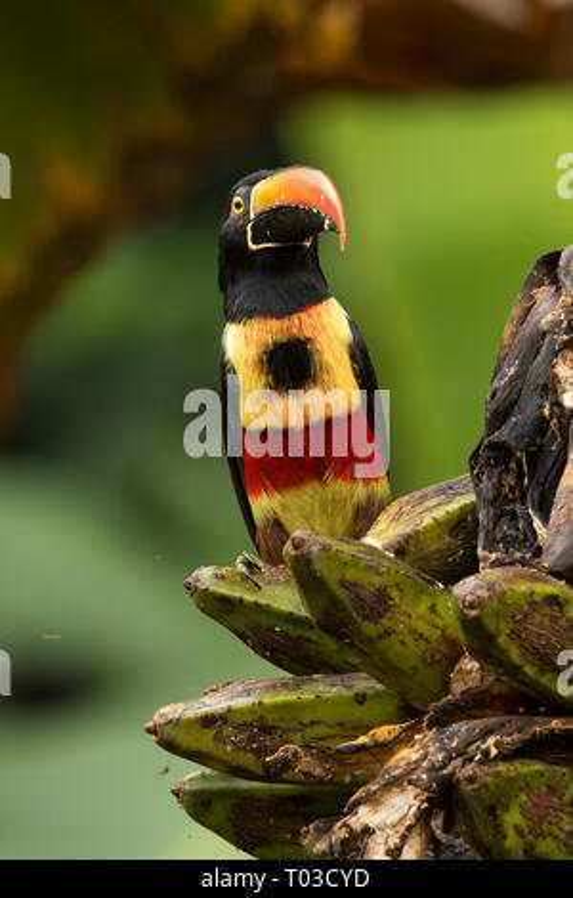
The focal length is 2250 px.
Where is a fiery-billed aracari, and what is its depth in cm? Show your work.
Position in the image: (297, 362)
Edges: (270, 171), (316, 530)
Size in the image = √((316 - 270)² + (530 - 171)²) = 362 px
True size ≈ 19.0 cm
Depth = focal length × true size / size in the image = 2250 × 19.0 / 362 = 118.1 cm
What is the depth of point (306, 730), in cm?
80.0
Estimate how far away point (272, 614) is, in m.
0.82
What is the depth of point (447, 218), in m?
1.45
